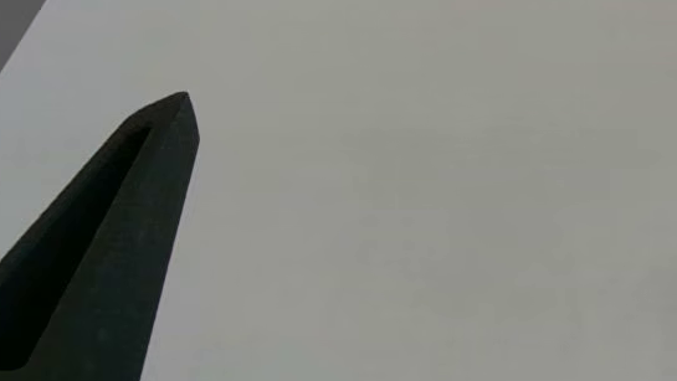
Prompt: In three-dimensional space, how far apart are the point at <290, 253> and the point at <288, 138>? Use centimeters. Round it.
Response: 7

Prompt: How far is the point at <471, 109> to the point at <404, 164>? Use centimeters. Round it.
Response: 5

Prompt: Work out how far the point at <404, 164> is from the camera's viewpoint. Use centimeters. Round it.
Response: 39

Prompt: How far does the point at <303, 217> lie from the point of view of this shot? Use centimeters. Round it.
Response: 37

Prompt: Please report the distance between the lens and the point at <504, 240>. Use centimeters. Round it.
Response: 35

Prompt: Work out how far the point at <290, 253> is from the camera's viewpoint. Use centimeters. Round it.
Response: 36

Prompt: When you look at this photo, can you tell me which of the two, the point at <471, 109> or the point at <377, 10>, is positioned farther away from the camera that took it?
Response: point at <377, 10>

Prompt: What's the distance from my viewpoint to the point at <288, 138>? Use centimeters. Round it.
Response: 41

